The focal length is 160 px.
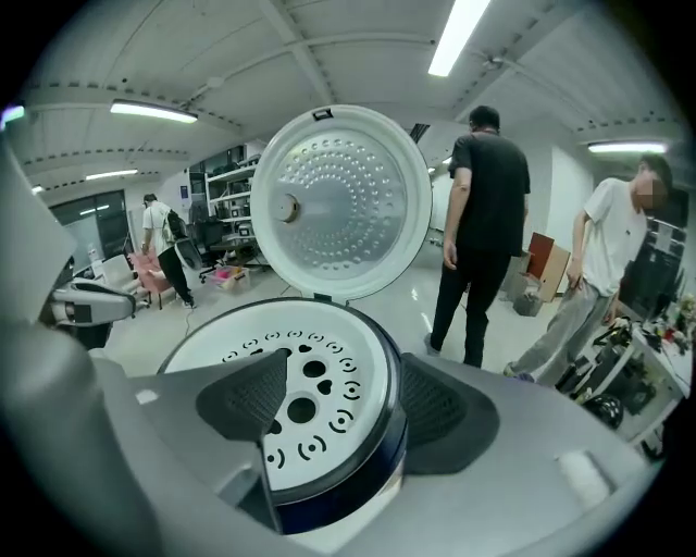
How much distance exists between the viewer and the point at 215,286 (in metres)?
2.07

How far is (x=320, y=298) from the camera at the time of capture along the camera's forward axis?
236 millimetres

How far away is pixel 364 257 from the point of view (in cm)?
21.6

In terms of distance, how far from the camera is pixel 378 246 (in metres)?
0.21

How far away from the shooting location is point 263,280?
100.19 inches

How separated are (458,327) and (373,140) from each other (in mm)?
1871

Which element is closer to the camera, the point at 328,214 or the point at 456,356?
the point at 328,214

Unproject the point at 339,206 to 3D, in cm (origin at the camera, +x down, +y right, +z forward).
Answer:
(-8.9, -0.9, 20.5)

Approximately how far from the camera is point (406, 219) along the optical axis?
182 millimetres

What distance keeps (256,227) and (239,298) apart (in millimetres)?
2228

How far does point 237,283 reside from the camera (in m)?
2.10

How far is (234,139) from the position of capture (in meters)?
2.39

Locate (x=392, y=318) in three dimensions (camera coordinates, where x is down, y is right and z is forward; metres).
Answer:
(0.471, 0.489, 1.690)

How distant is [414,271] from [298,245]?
2904 mm

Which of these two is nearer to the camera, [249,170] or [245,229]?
[249,170]

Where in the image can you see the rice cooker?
[353, 483]

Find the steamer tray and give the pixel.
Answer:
(293,366)

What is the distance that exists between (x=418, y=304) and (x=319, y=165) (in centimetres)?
201.5

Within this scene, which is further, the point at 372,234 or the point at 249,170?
the point at 249,170
